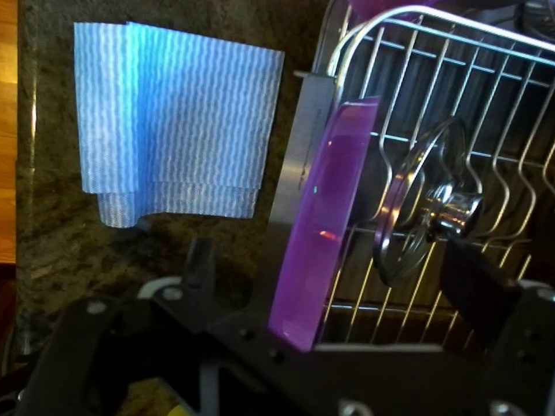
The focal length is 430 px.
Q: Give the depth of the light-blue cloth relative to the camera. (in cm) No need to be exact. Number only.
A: 36
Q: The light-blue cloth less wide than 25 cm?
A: yes
